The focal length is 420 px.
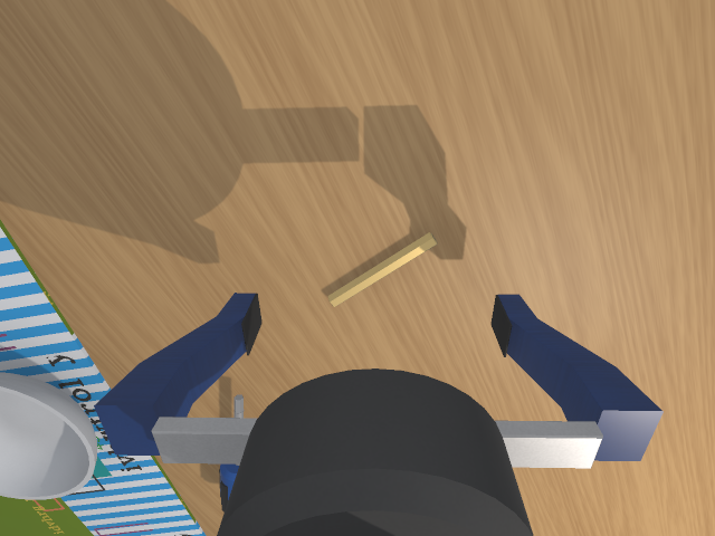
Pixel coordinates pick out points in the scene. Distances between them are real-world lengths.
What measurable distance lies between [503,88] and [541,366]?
111 millimetres

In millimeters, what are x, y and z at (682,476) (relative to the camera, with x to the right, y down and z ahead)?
(226, 145, 287)

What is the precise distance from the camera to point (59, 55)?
0.168 metres

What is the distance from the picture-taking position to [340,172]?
0.616 ft

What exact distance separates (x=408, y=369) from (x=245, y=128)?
6.07 inches

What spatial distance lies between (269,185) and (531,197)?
0.120 metres

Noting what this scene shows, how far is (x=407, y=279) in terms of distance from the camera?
214mm

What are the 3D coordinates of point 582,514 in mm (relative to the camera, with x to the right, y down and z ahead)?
(168, 184, 310)

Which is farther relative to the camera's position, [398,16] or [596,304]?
[596,304]

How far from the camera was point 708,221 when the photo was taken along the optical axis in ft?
0.640

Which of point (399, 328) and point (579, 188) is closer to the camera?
point (579, 188)

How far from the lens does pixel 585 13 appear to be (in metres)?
0.156

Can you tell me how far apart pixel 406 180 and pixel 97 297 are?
170 millimetres

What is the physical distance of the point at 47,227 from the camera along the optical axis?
0.204m

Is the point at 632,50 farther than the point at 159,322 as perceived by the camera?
No

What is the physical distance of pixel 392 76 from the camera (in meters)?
0.168

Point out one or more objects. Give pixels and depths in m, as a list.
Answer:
- bowl (3,434): 0.264 m

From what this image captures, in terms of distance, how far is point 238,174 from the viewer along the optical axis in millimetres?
189
